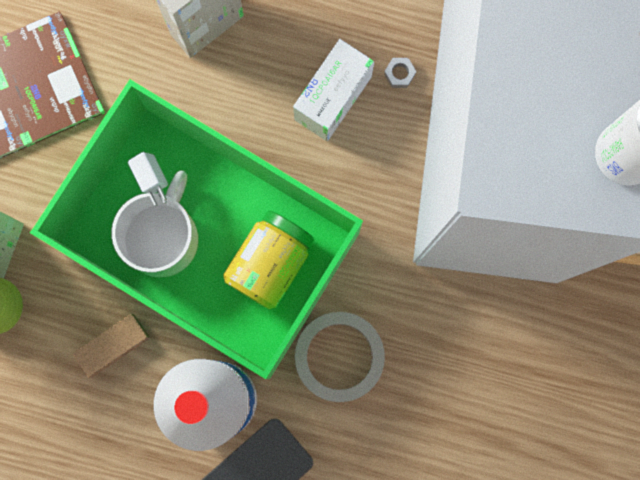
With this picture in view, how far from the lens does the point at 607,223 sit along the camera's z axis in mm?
951

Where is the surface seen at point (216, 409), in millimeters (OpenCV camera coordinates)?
(-96, 158, 1089)

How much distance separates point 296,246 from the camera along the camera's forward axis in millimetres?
1317

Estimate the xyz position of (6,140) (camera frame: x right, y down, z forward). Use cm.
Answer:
(-37.1, -11.8, 138.3)

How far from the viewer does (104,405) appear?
1.362m

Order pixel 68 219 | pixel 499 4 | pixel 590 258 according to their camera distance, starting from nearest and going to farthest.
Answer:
pixel 499 4
pixel 590 258
pixel 68 219

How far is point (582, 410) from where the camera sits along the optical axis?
136.4cm

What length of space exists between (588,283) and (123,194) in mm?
560

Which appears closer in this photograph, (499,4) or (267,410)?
(499,4)

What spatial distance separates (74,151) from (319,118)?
302 millimetres

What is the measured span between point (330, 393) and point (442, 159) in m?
0.333

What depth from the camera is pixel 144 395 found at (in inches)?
53.70

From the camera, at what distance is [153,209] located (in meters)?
1.382

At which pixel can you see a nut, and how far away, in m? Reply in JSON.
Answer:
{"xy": [400, 63], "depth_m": 1.396}

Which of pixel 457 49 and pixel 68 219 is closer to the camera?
pixel 457 49

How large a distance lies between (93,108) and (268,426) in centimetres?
42.8

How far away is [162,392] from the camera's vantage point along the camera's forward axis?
1.119 meters

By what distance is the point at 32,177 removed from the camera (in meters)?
1.393
